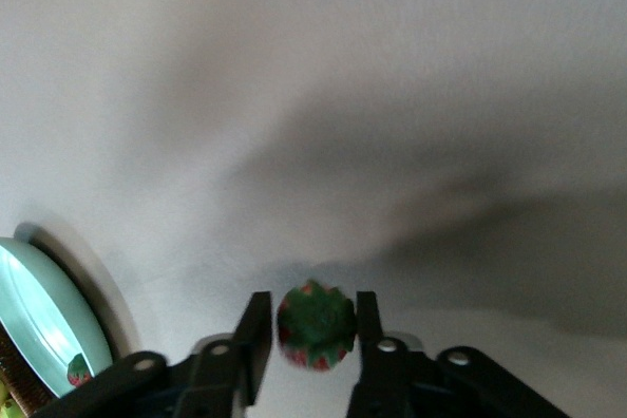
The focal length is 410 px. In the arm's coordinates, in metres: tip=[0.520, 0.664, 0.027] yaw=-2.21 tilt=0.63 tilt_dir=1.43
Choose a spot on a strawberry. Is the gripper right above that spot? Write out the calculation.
Strawberry: at (314, 326)
Going straight down, the gripper lands at: (313, 314)
Offset right in the picture ≈ 0.013 m
Offset up in the picture ≈ 0.013 m (as if seen from straight overhead; perspective puts the point's pixel below the landing spot)
Picture right, in the arm's axes = (cos(yaw), sin(yaw)) = (cos(-2.21), sin(-2.21)) = (-0.597, -0.803)
Picture up, in the arm's axes = (-sin(yaw), cos(yaw)) = (0.803, -0.597)
Move = offset right × picture right + offset up × picture up = 0.013 × (-0.597, -0.803) + 0.013 × (0.803, -0.597) = (0.003, -0.018) m
Goal = tip + move = (0.520, 0.664) + (0.003, -0.018) = (0.523, 0.646) m
Length of the move = √(0.003² + (-0.018)²) = 0.018 m
Lined up (within 0.02 m)? 0.018 < 0.02, so yes
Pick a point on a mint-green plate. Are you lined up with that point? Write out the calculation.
Mint-green plate: at (42, 318)
Going straight down, the gripper lands at: (313, 314)
Offset right in the picture ≈ -0.350 m
Offset up in the picture ≈ -0.181 m
Picture right, in the arm's axes = (cos(yaw), sin(yaw)) = (cos(-2.21), sin(-2.21)) = (-0.597, -0.803)
Picture up, in the arm's axes = (-sin(yaw), cos(yaw)) = (0.803, -0.597)
Move = offset right × picture right + offset up × picture up = -0.350 × (-0.597, -0.803) + (-0.181) × (0.803, -0.597) = (0.064, 0.389) m
Goal = tip + move = (0.520, 0.664) + (0.064, 0.389) = (0.584, 1.053) m
Length of the move = √(0.064² + 0.389²) = 0.394 m
Lined up (within 0.02 m)? 0.394 ≥ 0.02, so no
